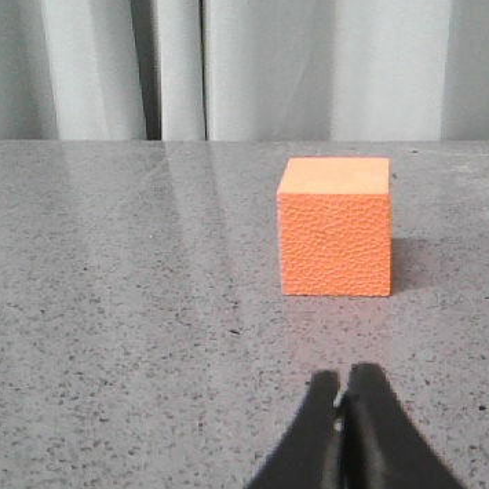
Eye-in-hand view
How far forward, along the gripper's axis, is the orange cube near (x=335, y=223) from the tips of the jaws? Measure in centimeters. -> Still 23.9 centimeters.
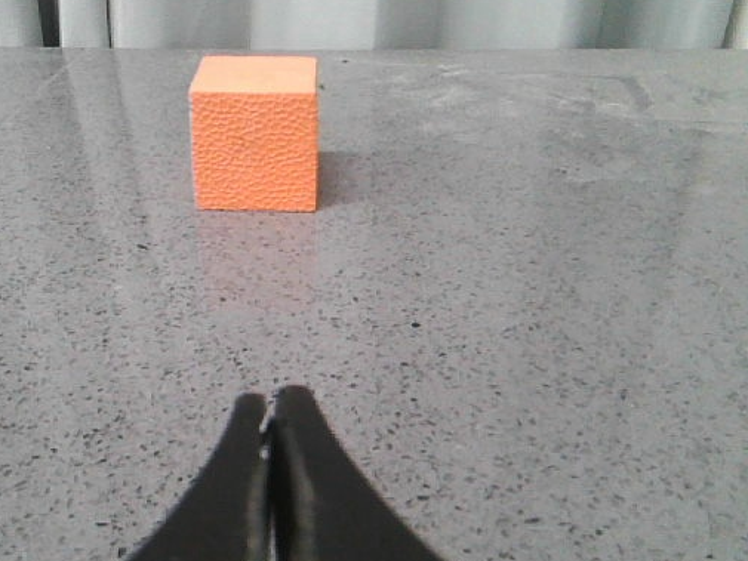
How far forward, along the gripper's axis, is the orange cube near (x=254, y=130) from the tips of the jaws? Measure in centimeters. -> Still 24.1 centimeters.
